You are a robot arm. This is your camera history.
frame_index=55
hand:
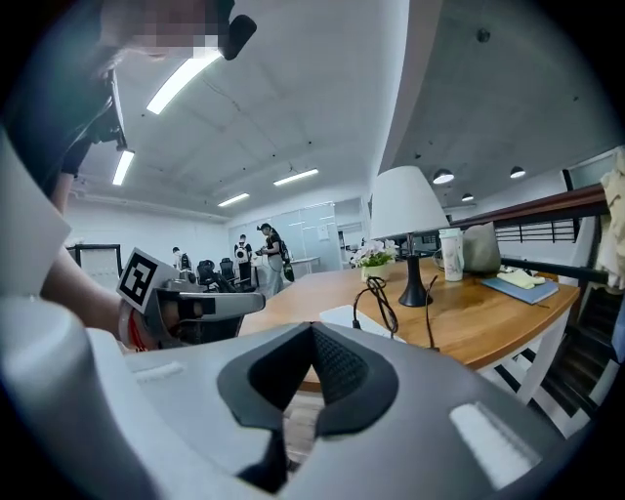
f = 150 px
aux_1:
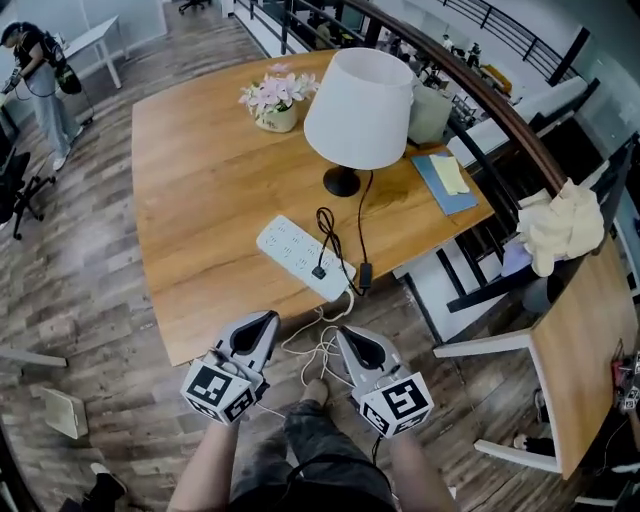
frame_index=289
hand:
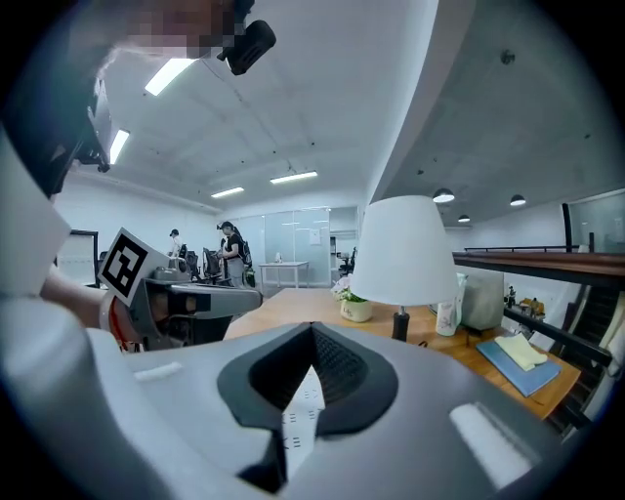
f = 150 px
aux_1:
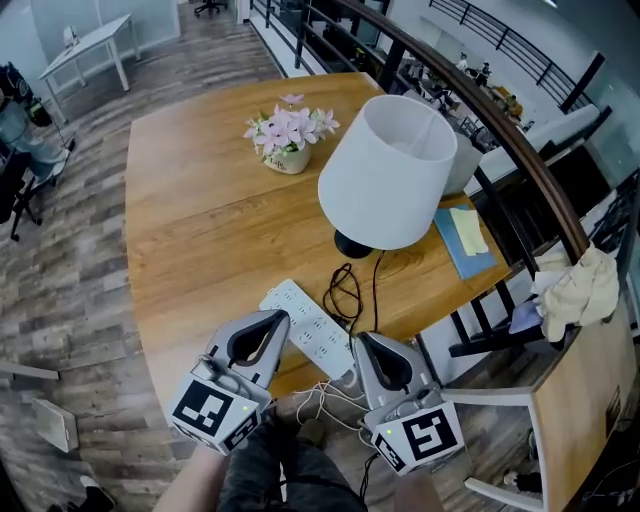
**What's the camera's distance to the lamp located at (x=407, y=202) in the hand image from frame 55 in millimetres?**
The depth is 288 millimeters.

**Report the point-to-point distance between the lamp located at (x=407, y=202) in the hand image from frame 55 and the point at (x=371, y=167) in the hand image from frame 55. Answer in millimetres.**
Estimated: 3293 millimeters.

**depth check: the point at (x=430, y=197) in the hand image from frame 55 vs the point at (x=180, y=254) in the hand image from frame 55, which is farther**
That would be the point at (x=180, y=254) in the hand image from frame 55.

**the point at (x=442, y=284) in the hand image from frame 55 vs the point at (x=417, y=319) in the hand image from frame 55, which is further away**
The point at (x=442, y=284) in the hand image from frame 55, by depth.

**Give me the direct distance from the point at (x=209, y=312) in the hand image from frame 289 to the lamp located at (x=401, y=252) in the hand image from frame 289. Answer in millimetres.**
I'd say 253 millimeters.

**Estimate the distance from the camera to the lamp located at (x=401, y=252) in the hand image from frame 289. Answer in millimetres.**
194 millimeters.

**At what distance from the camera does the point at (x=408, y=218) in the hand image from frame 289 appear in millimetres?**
It's 199 millimeters away.

